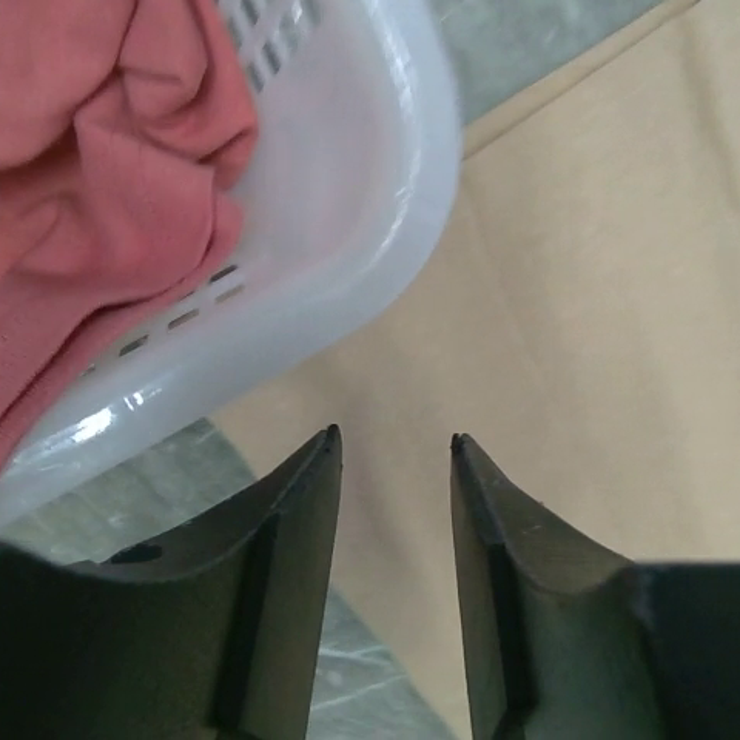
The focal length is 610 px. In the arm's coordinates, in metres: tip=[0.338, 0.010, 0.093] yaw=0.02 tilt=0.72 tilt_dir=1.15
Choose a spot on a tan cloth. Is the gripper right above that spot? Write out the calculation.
Tan cloth: at (659, 309)
Where the gripper would land: (328, 372)
Error right in the image ≈ 0.143 m
Error up in the image ≈ 0.018 m
Image right, in the arm's axes = (cos(yaw), sin(yaw)) = (cos(0.02), sin(0.02)) = (1.000, 0.020)
Image up, in the arm's axes = (-sin(yaw), cos(yaw)) = (-0.020, 1.000)
Move = error right × image right + error up × image up = 0.143 × (1.000, 0.020) + 0.018 × (-0.020, 1.000) = (0.143, 0.021) m
New position = tip + move = (0.338, 0.010) + (0.143, 0.021) = (0.481, 0.031) m
Distance to move = √(0.143² + 0.021²) = 0.145 m
Lined up (within 0.02 m)? 0.145 ≥ 0.02, so no
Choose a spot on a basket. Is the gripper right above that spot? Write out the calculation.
Basket: at (347, 188)
Where the gripper would land: (328, 372)
Error right in the image ≈ -0.014 m, ignoring height (the point only appears right of the landing spot because of the viewpoint)
Error up in the image ≈ 0.060 m
Image right, in the arm's axes = (cos(yaw), sin(yaw)) = (cos(0.02), sin(0.02)) = (1.000, 0.020)
Image up, in the arm's axes = (-sin(yaw), cos(yaw)) = (-0.020, 1.000)
Move = error right × image right + error up × image up = -0.014 × (1.000, 0.020) + 0.060 × (-0.020, 1.000) = (-0.015, 0.060) m
New position = tip + move = (0.338, 0.010) + (-0.015, 0.060) = (0.323, 0.070) m
Distance to move = √((-0.015)² + 0.060²) = 0.062 m
Lined up (within 0.02 m)? 0.062 ≥ 0.02, so no
